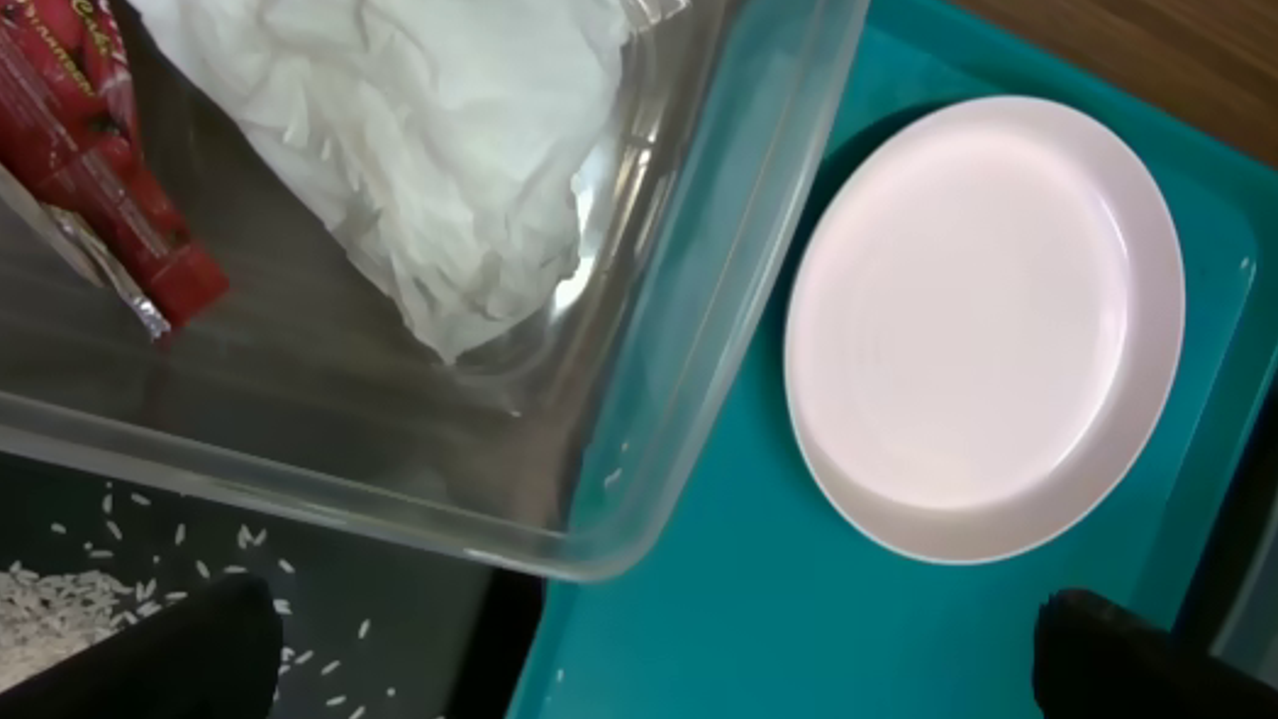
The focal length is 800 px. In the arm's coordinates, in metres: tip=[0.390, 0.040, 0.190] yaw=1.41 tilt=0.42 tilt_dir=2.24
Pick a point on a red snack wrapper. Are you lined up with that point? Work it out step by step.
Red snack wrapper: at (1, 40)
Going straight down, the gripper lands at: (502, 354)
Error right in the picture ≈ -0.124 m
Error up in the picture ≈ 0.089 m
Picture right, in the arm's axes = (cos(yaw), sin(yaw)) = (cos(1.41), sin(1.41)) = (0.160, 0.987)
Picture up, in the arm's axes = (-sin(yaw), cos(yaw)) = (-0.987, 0.160)
Move = error right × picture right + error up × picture up = -0.124 × (0.160, 0.987) + 0.089 × (-0.987, 0.160) = (-0.108, -0.108) m
Goal = tip + move = (0.390, 0.040) + (-0.108, -0.108) = (0.282, -0.068) m
Length of the move = √((-0.108)² + (-0.108)²) = 0.153 m
Lined up (within 0.02 m)? 0.153 ≥ 0.02, so no
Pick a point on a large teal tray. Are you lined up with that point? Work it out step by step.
Large teal tray: at (786, 651)
Going straight down, the gripper lands at: (502, 354)
Error right in the picture ≈ 0.115 m
Error up in the picture ≈ -0.133 m
Picture right, in the arm's axes = (cos(yaw), sin(yaw)) = (cos(1.41), sin(1.41)) = (0.160, 0.987)
Picture up, in the arm's axes = (-sin(yaw), cos(yaw)) = (-0.987, 0.160)
Move = error right × picture right + error up × picture up = 0.115 × (0.160, 0.987) + (-0.133) × (-0.987, 0.160) = (0.150, 0.092) m
Goal = tip + move = (0.390, 0.040) + (0.150, 0.092) = (0.540, 0.132) m
Length of the move = √(0.150² + 0.092²) = 0.176 m
Lined up (within 0.02 m)? 0.176 ≥ 0.02, so no
